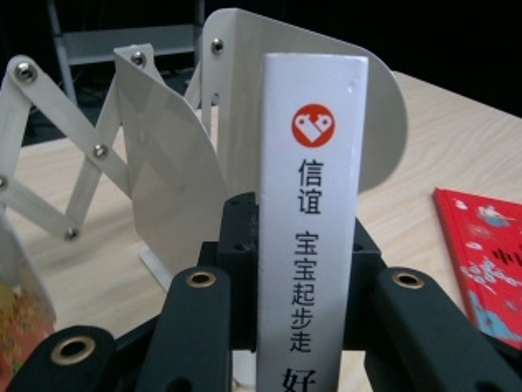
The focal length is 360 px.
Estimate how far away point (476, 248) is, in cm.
30.5
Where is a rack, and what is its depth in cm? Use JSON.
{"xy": [149, 166], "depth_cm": 20.7}
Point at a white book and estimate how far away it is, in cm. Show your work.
Pixel: (313, 215)
Opposite edges: (260, 224), (354, 228)
Size in the image = √((354 − 260)² + (228 − 224)²) = 94 px
Physical size ≈ 1.8 cm
Depth = focal length × physical size / size in the image = 360 × 1.8 / 94 = 6.9 cm
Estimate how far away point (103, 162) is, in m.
0.226
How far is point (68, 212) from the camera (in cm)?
23.3
